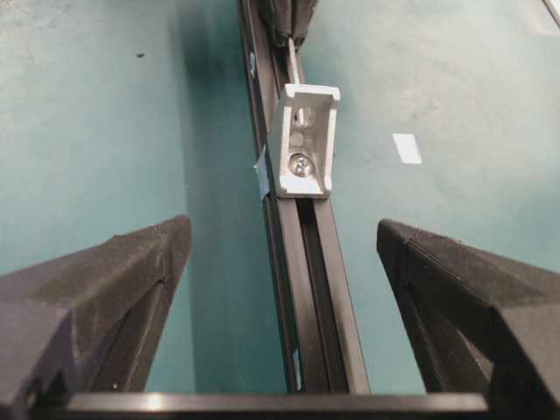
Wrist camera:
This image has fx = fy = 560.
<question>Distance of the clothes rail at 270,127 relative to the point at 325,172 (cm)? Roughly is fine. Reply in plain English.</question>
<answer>This photo doesn't show any clothes rail.</answer>
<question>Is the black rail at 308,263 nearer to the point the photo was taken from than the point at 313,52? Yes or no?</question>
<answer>yes</answer>
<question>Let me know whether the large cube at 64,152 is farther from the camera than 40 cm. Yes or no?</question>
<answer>I don't see the large cube anywhere in the frame.</answer>
